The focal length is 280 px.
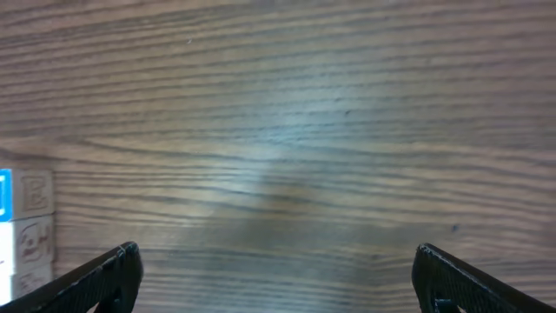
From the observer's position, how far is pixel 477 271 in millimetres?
72

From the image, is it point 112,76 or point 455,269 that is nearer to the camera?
point 455,269

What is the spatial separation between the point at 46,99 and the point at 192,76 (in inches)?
4.08

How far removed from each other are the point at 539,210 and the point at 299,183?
0.505ft

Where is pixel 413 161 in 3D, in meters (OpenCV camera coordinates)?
(0.090, 0.004, 0.183)

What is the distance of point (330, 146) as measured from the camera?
0.608 feet

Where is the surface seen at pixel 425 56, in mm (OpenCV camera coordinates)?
(101, -66, 188)

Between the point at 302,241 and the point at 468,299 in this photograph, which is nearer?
the point at 468,299

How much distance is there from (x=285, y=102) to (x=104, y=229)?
0.482 ft

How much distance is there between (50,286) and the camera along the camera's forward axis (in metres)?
0.064

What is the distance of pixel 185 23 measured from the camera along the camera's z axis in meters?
0.196

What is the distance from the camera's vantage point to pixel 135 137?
0.623 ft

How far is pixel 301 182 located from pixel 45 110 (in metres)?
0.183

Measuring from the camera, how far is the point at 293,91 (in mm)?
189

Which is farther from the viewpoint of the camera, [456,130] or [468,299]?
[456,130]

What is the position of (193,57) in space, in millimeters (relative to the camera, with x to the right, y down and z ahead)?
(-57, -67, 193)

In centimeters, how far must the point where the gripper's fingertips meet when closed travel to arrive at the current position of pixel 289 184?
9.1

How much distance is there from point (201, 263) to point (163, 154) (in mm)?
76

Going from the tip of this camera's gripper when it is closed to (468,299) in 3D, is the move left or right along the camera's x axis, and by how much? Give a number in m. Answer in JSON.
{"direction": "right", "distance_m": 0.048}

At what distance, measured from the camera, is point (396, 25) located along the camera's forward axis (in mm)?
191

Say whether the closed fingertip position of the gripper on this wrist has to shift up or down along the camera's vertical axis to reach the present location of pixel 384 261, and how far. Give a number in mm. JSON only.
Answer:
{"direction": "down", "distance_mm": 32}

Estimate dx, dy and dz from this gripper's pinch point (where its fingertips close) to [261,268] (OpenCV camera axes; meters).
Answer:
(-0.009, 0.037, 0.085)

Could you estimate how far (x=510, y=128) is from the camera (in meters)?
0.183

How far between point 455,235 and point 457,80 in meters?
0.101

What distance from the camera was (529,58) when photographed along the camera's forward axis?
7.32 inches
